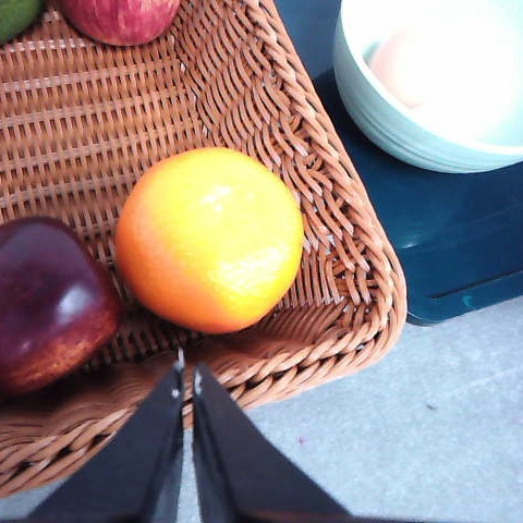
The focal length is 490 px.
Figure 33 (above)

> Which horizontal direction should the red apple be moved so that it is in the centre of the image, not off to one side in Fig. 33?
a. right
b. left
a
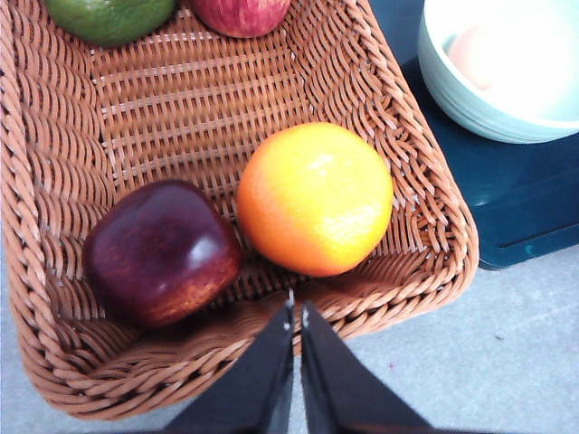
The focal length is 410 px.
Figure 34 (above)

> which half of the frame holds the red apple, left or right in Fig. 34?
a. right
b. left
b
